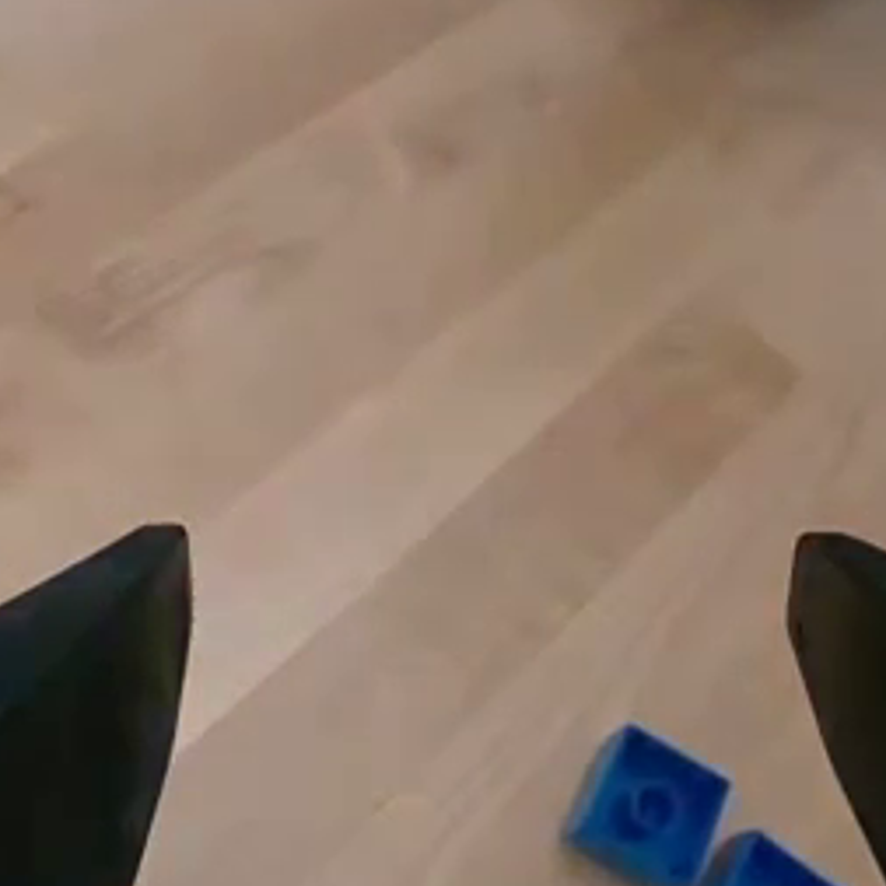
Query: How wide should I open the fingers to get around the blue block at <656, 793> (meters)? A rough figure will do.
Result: Approx. 0.04 meters.
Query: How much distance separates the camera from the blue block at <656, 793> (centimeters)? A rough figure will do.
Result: Approx. 31 centimeters.
